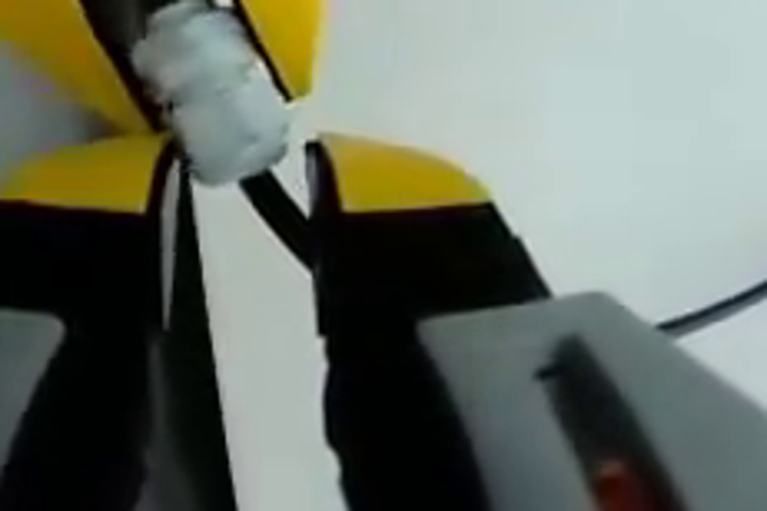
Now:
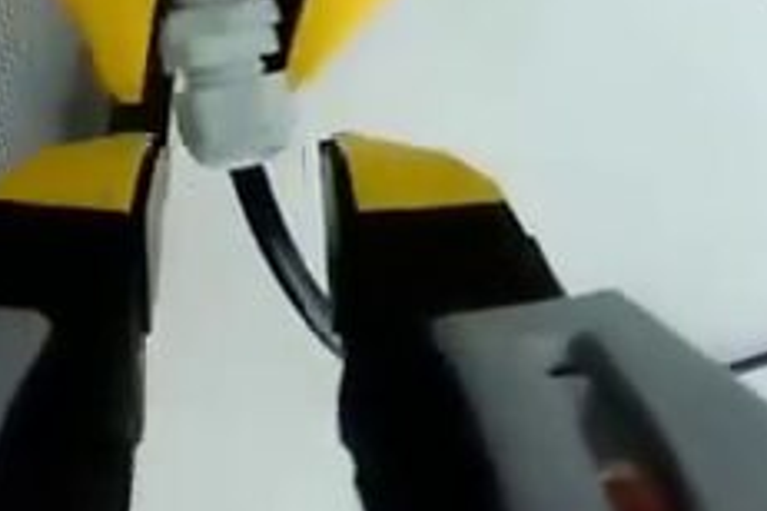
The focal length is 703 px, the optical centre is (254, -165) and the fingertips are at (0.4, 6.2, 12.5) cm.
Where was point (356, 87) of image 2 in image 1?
[360, 73]
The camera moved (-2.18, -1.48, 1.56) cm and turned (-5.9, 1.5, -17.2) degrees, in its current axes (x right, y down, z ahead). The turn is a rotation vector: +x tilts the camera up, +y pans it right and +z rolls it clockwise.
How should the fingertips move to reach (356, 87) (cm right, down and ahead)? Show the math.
Same point in image 1: (360, 73)
Lens distortion: small
With the camera's turn undone = (360, 73) rotated by (5.9, -1.5, 17.2) degrees = (277, 12)
Shift in x = 277 − 356 = -79 px
Pixels from centre = 277 − 254 = 23 px
Depth = (focal length × move right − pixels from centre × move ahead) ÷ shift = (703 × (-2.18) − 23 × 1.56) ÷ (-79) = (-1532.54 − 35.88) ÷ (-79) = -1568.42 ÷ (-79) = 19.9 cm
Right of the camera ≈ 3.1 cm
Down from the camera ≈ 7.6 cm
Offset = (right, down, depth) − fingertips = (3.1, 7.6, 19.9) − (0.4, 6.2, 12.5) = (2.7, 1.4, 7.4) cm
Is that point where the fingertips would close? no
